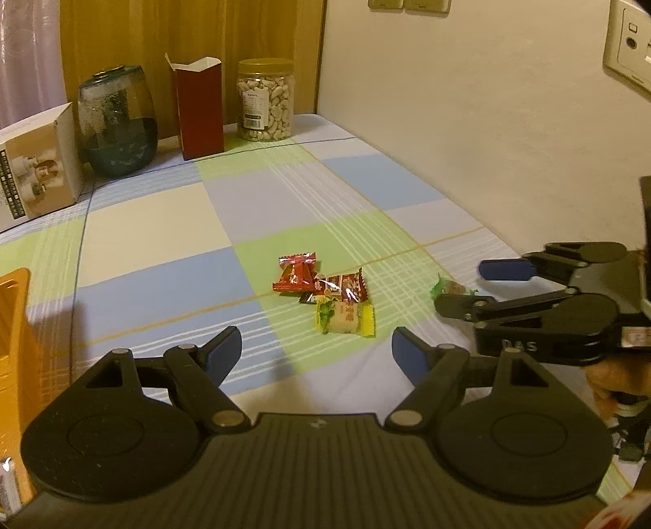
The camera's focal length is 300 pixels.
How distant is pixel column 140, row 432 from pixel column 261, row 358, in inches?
6.3 in.
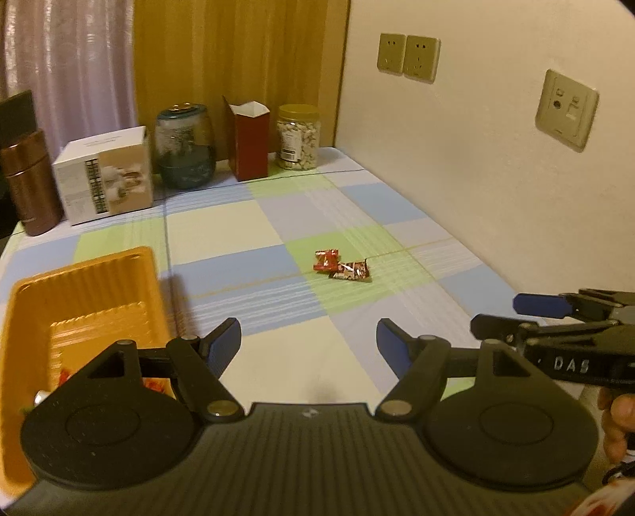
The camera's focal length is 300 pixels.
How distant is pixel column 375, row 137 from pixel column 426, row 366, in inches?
25.7 in.
